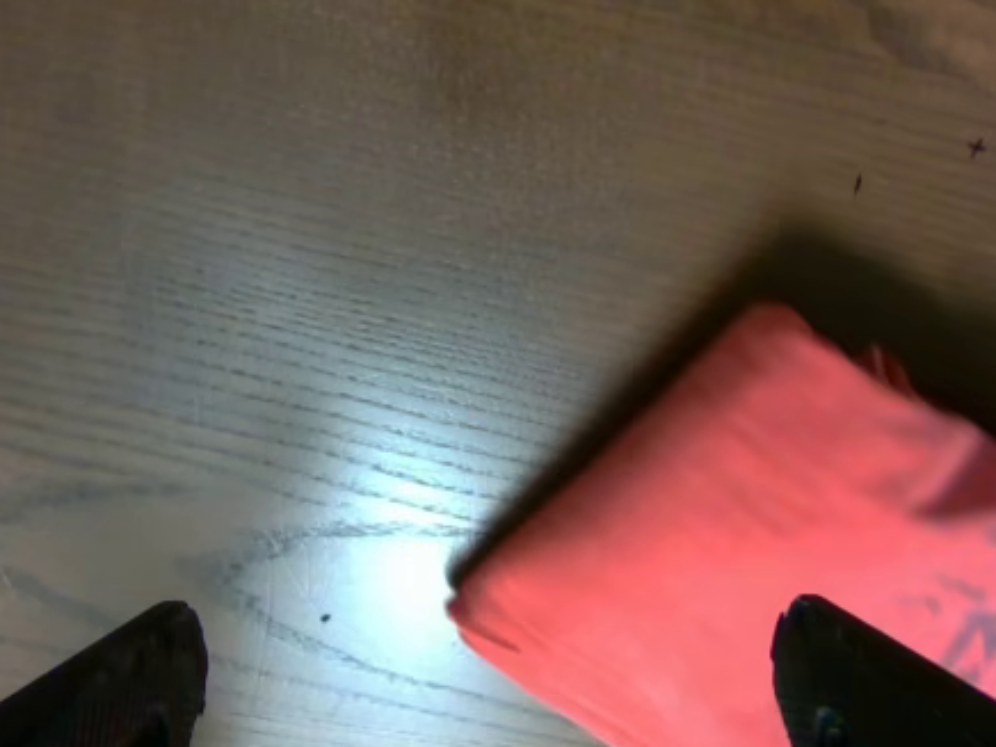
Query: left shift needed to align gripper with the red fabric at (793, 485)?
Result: No.
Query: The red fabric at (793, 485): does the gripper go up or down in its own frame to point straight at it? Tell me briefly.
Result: Go down.
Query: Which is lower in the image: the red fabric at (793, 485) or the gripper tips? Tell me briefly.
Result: In the image, the gripper tips appear lower than the red fabric at (793, 485).
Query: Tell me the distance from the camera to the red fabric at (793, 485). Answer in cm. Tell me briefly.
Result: It's about 24.0 centimetres away.
